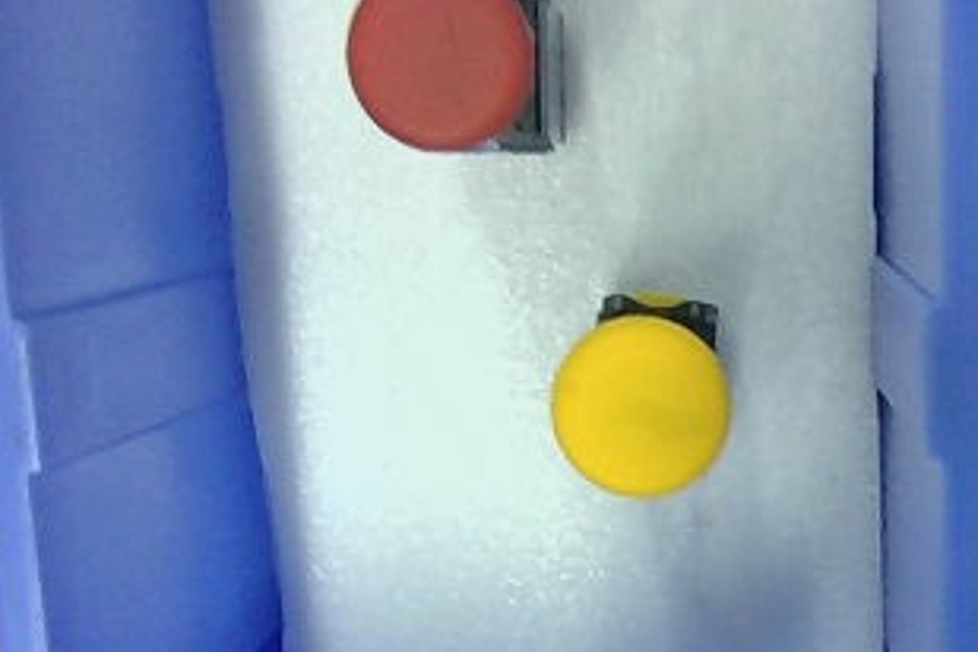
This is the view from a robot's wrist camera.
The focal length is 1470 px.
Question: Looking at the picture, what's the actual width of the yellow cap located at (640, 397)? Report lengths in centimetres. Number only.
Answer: 3.7

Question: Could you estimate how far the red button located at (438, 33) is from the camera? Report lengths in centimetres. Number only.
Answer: 27.6

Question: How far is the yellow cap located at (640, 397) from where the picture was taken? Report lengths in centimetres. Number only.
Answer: 30.9

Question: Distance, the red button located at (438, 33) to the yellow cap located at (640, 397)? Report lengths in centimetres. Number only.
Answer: 8.4

